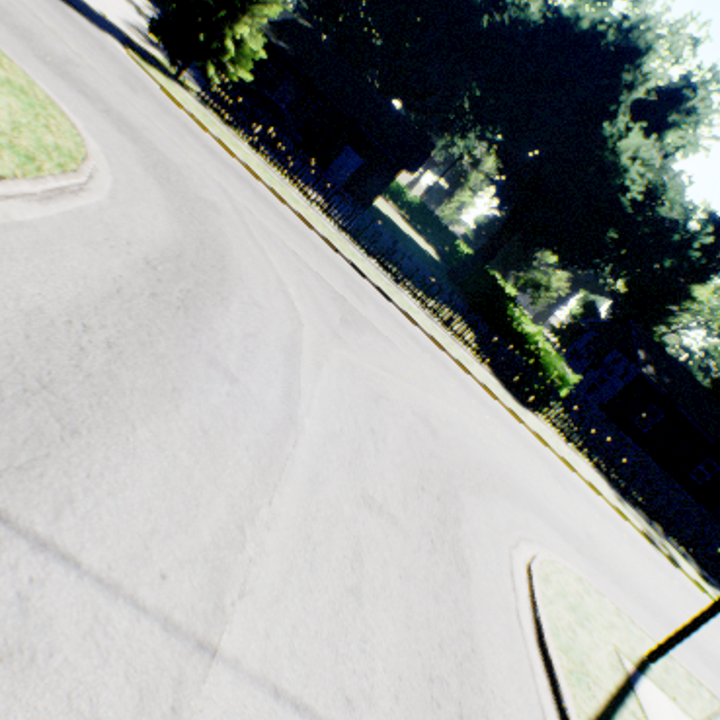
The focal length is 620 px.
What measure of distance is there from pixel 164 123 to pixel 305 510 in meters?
12.3

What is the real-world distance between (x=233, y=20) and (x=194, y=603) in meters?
21.6

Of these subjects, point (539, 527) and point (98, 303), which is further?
point (539, 527)

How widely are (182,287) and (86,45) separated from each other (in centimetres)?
1083

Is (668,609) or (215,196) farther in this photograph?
(668,609)

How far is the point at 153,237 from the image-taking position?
9.20 metres

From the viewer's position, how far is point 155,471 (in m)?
5.43

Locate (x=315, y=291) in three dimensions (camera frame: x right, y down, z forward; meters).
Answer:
(-1.02, -1.59, 13.90)

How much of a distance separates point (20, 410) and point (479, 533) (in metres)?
7.37

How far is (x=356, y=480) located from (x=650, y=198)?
33.9 meters

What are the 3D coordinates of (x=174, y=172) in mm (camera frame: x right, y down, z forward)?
(-3869, -3942, 12651)

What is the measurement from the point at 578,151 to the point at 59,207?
117 feet

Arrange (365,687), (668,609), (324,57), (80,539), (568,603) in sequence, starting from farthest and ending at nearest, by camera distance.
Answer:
1. (324,57)
2. (668,609)
3. (568,603)
4. (365,687)
5. (80,539)

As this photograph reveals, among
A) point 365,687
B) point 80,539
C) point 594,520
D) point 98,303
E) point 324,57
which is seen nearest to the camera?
point 80,539

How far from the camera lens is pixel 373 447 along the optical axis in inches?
377

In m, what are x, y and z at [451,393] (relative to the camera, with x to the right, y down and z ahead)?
(2.39, 0.79, 16.53)

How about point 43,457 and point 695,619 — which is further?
point 695,619

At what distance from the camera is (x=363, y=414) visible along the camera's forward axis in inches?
405

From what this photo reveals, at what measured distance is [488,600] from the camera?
866 centimetres

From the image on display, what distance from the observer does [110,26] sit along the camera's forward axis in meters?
19.8

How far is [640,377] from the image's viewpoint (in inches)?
1501

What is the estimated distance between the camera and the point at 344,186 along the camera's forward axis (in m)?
34.5

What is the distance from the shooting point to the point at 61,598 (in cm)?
394
